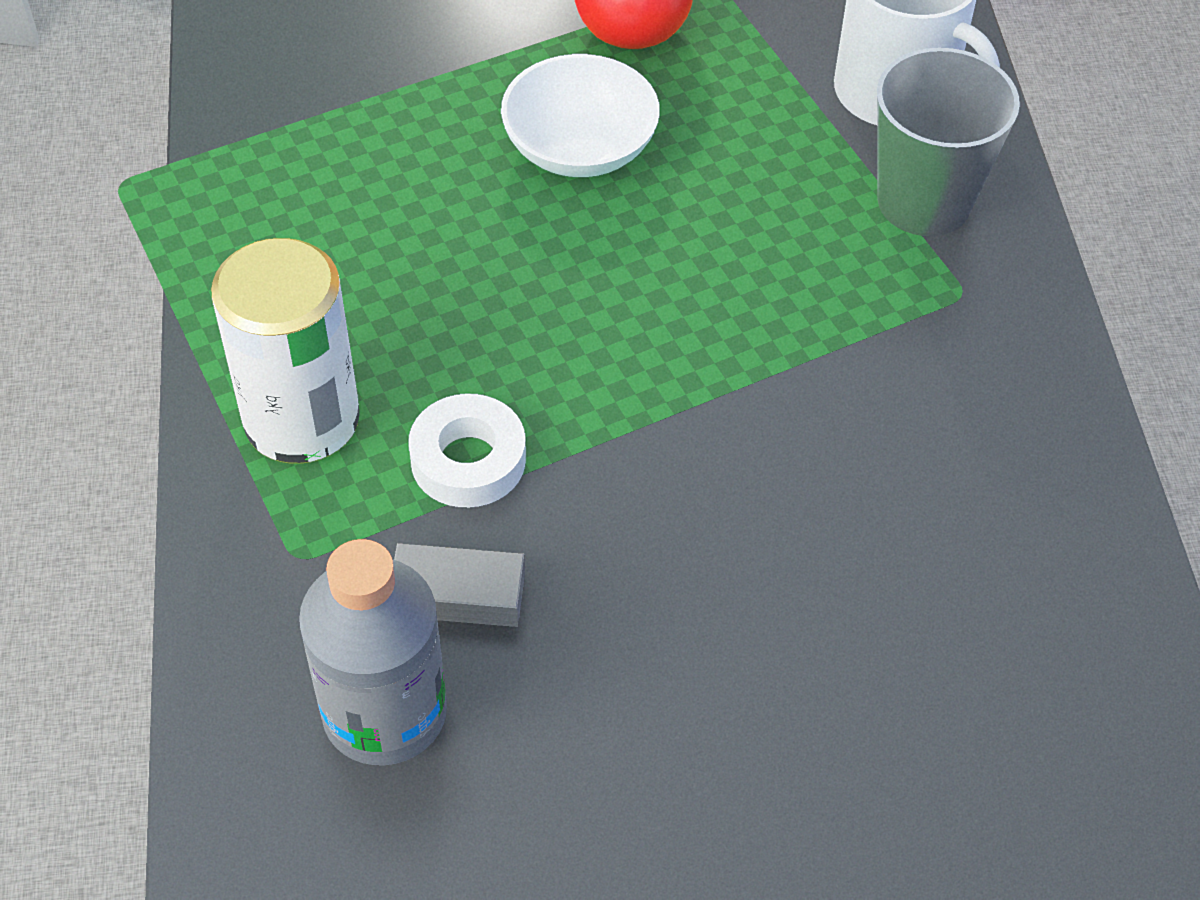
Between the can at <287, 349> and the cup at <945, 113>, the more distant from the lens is the cup.
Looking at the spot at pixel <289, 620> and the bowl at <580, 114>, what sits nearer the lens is the spot at pixel <289, 620>.
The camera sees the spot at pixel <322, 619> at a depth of 85.2 centimeters.
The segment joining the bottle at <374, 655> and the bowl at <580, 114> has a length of 47.5 centimeters.
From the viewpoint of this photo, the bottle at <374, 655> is 85.0 centimeters away.
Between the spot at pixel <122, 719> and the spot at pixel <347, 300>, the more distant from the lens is the spot at pixel <122, 719>.
